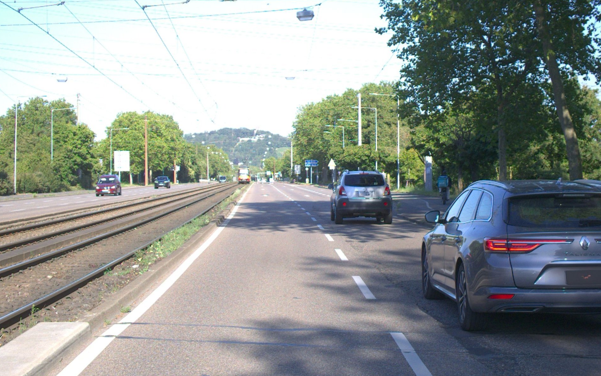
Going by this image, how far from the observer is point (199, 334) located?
1046cm

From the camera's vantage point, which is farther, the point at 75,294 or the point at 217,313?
the point at 75,294

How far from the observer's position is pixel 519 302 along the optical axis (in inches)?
350

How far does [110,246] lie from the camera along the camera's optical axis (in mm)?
25547

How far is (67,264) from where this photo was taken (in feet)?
67.0

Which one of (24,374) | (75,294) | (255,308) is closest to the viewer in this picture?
(24,374)

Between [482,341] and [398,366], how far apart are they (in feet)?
3.94

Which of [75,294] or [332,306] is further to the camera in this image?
[75,294]

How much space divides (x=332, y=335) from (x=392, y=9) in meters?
30.9

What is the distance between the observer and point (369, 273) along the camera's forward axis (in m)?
17.6

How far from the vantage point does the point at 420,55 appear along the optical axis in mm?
43186

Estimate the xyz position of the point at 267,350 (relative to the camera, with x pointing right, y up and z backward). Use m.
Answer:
(-0.29, -1.41, -9.46)

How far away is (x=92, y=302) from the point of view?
1404cm

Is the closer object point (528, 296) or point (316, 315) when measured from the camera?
point (528, 296)

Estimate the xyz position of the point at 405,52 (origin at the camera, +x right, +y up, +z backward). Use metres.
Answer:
(4.21, 5.40, -43.41)

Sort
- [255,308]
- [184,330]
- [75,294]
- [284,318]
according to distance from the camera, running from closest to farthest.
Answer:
[184,330] → [284,318] → [255,308] → [75,294]

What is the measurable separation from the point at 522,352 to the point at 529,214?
125 cm

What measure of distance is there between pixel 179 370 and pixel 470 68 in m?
32.8

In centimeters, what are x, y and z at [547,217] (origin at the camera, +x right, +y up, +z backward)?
(207, -25, -910)

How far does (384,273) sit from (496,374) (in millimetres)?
9061

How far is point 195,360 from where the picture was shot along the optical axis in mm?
8957

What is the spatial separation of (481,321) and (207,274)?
7898 millimetres

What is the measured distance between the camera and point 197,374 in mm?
8369
